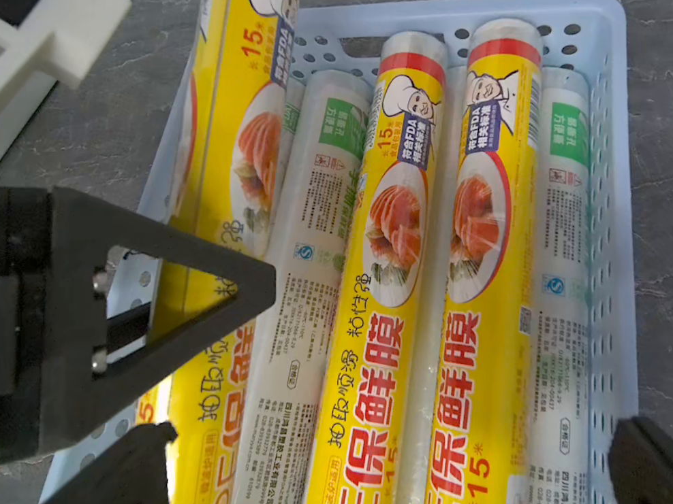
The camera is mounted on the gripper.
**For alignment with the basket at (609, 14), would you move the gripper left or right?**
right

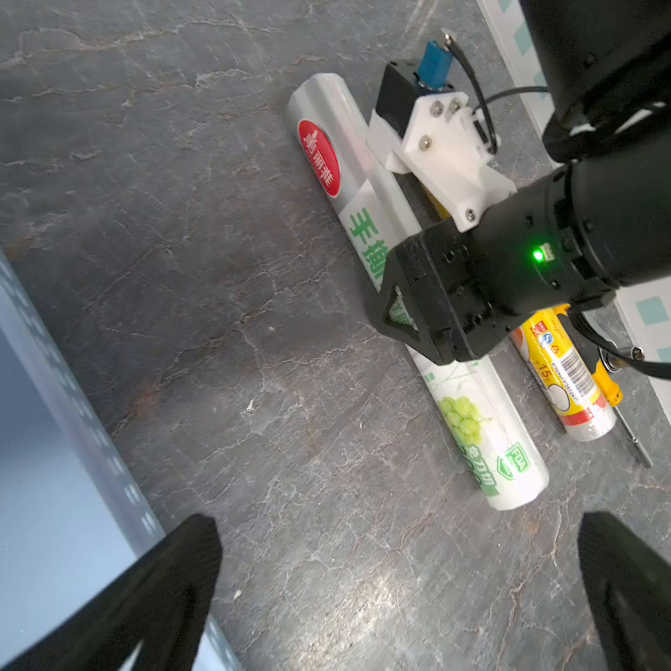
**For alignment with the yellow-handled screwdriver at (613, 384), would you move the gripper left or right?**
right

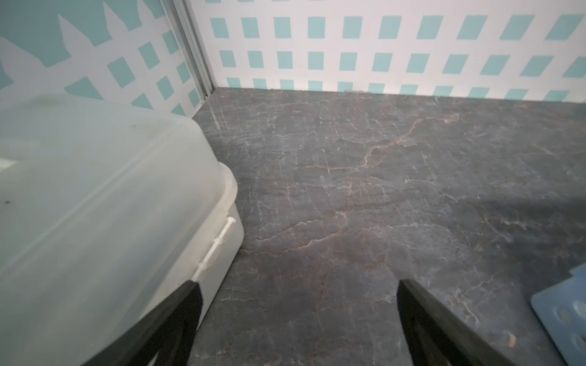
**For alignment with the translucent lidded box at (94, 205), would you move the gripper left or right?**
left

